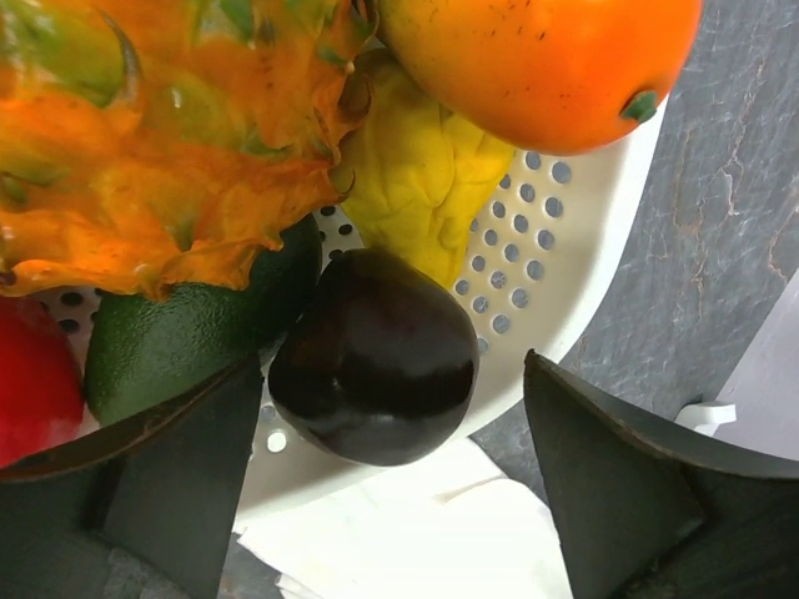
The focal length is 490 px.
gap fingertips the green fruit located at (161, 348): 68 millimetres
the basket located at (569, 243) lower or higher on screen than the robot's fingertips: higher
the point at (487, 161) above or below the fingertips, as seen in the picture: above
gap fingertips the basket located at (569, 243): 69 millimetres
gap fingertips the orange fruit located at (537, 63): 93 millimetres
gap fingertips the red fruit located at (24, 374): 101 millimetres
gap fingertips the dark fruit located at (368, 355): 21 millimetres
